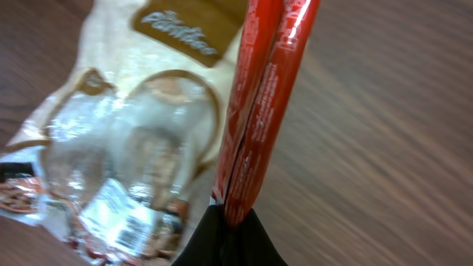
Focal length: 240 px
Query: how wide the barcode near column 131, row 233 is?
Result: I'd say 1.5 cm.
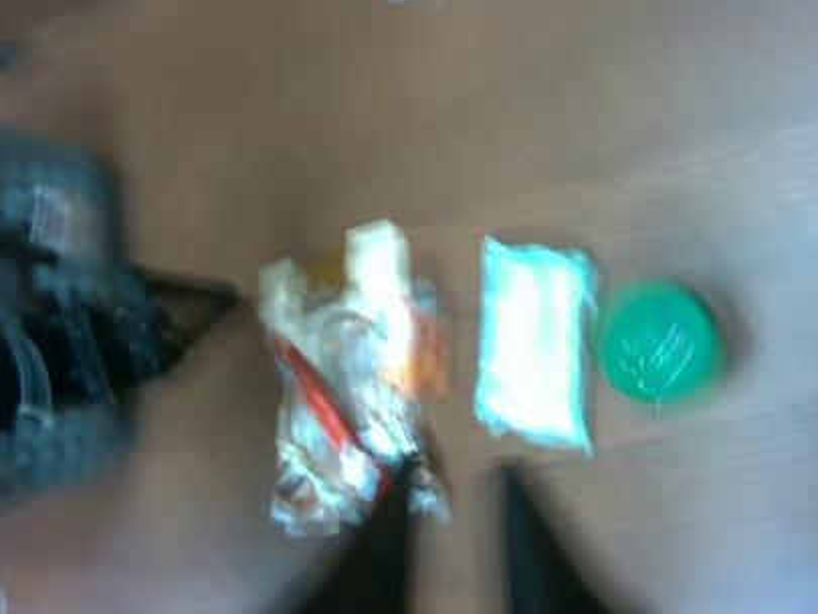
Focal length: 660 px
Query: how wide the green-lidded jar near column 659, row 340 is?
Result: I'd say 6.6 cm.
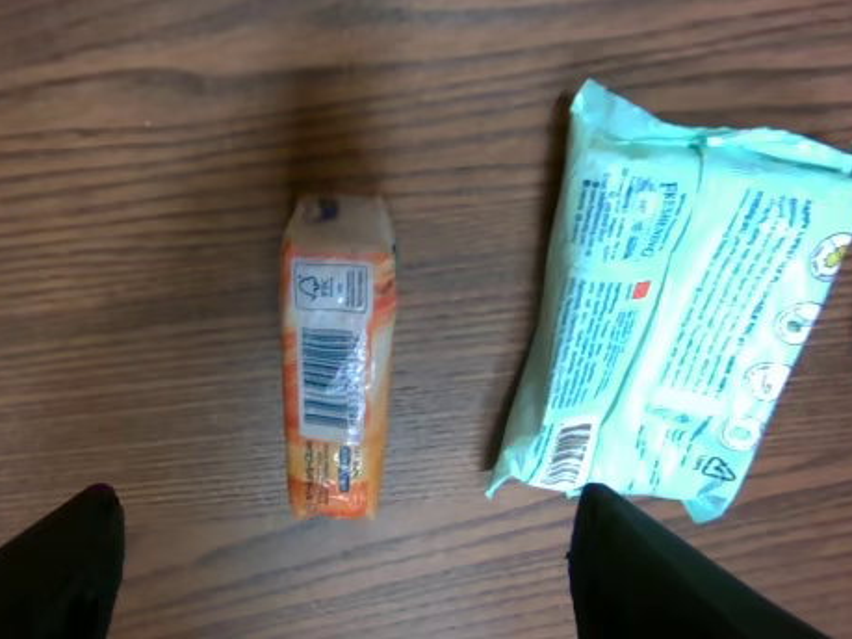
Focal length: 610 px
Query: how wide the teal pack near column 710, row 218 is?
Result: I'd say 6.9 cm.
